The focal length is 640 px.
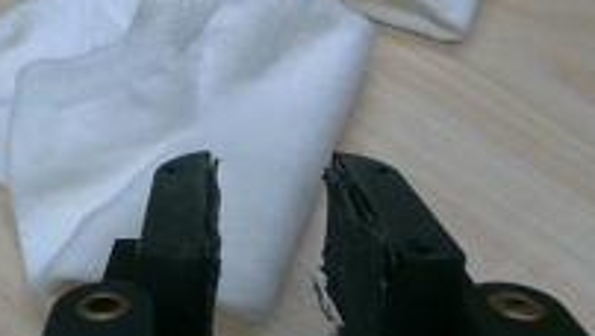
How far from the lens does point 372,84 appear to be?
0.176 m

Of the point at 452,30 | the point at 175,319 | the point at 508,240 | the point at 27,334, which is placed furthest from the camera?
the point at 452,30

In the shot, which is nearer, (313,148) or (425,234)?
(425,234)

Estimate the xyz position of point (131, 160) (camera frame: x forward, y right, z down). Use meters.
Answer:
(0.146, -0.039, -0.002)

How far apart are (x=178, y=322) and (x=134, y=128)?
8.6 centimetres

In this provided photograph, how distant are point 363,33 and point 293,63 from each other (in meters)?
0.023

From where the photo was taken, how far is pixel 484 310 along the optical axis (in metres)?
0.071

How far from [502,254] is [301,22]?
7.2 centimetres

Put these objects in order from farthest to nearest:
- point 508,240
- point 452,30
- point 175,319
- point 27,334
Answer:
point 452,30 → point 508,240 → point 27,334 → point 175,319

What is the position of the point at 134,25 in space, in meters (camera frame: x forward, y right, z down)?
(0.153, -0.040, -0.035)

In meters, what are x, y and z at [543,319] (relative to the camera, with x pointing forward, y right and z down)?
(0.070, 0.025, 0.016)

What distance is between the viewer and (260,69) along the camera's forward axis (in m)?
0.152

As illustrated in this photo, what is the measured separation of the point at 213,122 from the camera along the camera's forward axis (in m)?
0.147

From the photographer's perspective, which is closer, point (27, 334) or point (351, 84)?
point (27, 334)

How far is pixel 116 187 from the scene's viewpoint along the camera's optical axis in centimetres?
14.4

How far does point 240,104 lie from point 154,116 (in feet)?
0.066

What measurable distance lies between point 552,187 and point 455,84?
3.6 centimetres

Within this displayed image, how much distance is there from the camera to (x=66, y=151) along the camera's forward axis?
14.2cm

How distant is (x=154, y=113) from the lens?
14.7cm

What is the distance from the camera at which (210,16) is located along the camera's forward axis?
14.9cm

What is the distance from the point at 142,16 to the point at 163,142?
0.104ft

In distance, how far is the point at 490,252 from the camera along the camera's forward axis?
0.508ft
